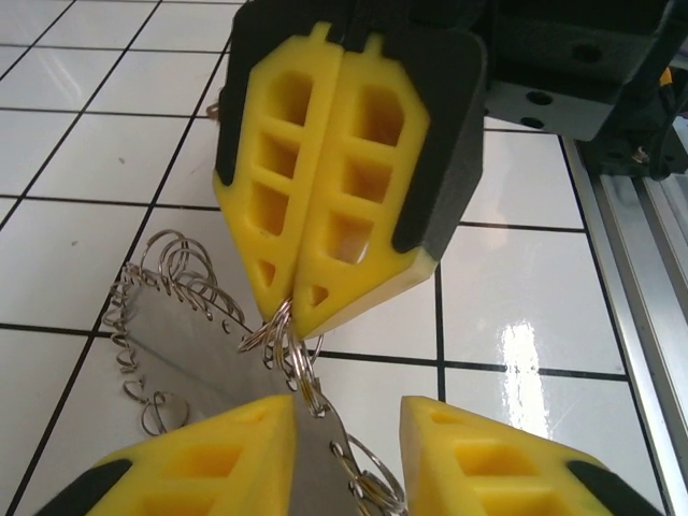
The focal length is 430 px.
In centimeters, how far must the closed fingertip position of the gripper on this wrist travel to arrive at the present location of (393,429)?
13.1

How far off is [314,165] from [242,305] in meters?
0.183

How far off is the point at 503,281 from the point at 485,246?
0.027 meters

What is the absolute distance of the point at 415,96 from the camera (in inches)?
2.96

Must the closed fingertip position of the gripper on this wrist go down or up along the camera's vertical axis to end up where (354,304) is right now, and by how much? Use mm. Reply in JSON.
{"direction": "up", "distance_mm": 25}

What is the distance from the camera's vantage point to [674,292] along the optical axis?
0.253 m

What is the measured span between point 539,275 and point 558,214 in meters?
0.056

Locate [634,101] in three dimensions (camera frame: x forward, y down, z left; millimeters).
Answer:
(332, -125, -231)

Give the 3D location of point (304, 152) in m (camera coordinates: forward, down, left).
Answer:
(0.086, -0.022, 0.008)

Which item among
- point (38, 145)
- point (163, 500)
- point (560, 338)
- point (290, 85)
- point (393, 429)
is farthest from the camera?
point (38, 145)

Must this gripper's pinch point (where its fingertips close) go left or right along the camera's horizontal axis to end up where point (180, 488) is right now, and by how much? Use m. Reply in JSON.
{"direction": "left", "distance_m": 0.024}

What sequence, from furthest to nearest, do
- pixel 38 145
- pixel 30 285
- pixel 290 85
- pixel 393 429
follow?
pixel 38 145
pixel 30 285
pixel 393 429
pixel 290 85

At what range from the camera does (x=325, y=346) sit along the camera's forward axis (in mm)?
238

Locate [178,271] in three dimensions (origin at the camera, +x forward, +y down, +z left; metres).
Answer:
(0.268, 0.007, 0.103)

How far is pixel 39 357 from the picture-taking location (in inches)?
9.37

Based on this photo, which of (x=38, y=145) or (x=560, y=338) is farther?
(x=38, y=145)

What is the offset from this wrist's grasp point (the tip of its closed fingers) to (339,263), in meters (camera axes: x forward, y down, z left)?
(-0.005, -0.033, 0.002)

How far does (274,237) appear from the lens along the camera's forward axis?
0.095 metres

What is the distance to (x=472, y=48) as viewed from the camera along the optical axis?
0.230 feet

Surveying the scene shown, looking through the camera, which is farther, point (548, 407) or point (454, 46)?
point (548, 407)

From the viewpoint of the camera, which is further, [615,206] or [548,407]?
[615,206]

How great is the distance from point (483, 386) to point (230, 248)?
17.4cm

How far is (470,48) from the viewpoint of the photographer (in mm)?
70

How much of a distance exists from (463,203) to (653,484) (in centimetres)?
19.1

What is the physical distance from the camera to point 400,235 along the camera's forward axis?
82mm

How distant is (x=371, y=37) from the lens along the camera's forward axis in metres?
0.077

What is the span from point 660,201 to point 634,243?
1.87 inches
